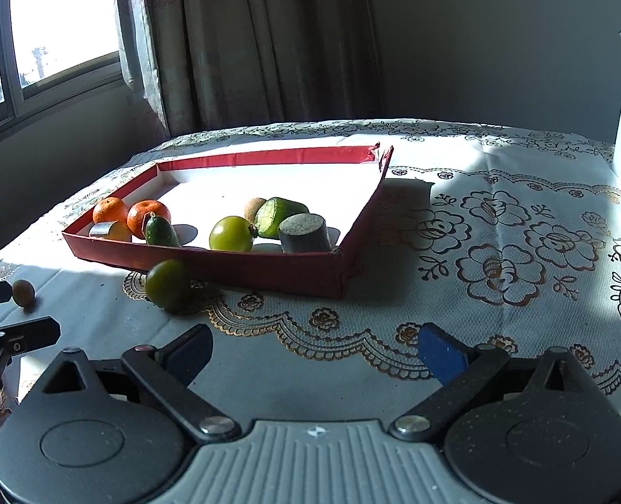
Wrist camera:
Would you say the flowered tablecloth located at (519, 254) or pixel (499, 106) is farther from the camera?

pixel (499, 106)

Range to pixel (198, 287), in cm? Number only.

23.6

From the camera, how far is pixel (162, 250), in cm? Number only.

23.1

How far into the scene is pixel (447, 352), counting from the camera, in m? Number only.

0.097

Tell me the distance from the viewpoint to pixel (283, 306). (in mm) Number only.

209

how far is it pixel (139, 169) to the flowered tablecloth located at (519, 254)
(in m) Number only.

0.614

